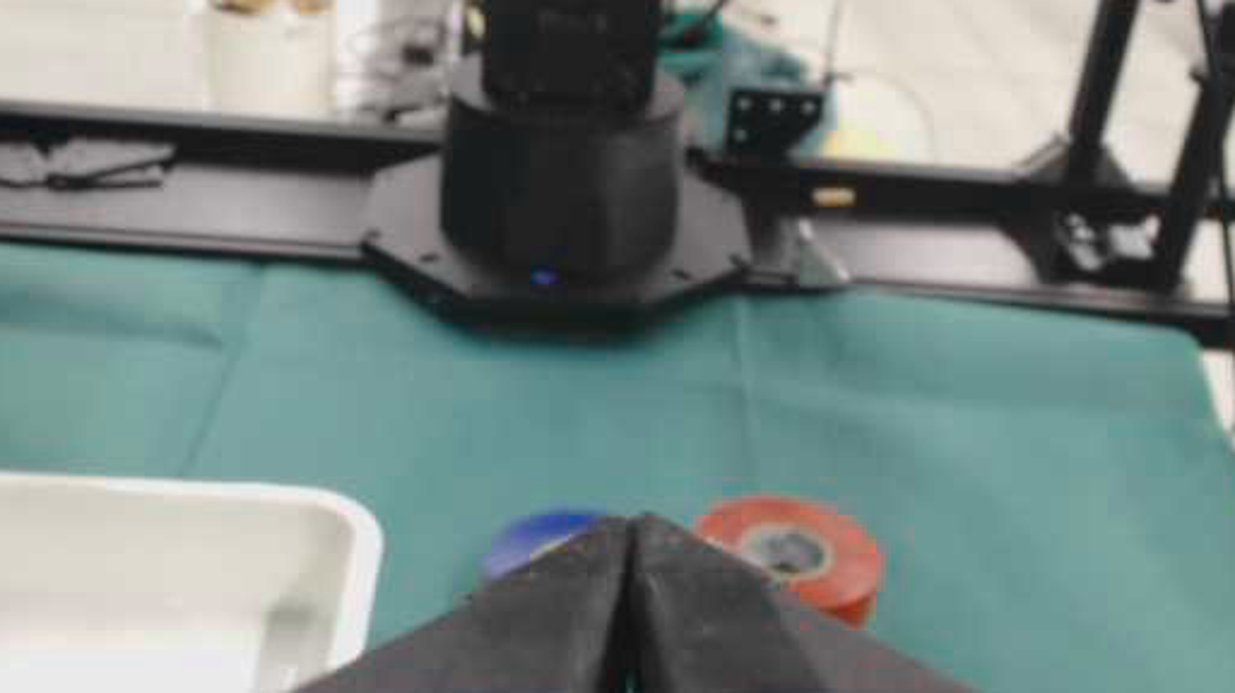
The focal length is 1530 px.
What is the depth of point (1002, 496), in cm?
67.5
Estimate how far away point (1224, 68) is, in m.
0.805
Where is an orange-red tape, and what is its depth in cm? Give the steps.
Location: (790, 549)
Edge pixels: (718, 505), (879, 586)
Size in pixels = √((879 - 718)² + (586 - 505)²) = 180 px
True size ≈ 7.2 cm
Distance from the camera = focal length × true size / size in pixels = 1530 × 7.2 / 180 = 61.2 cm
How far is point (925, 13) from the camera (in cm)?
351.9
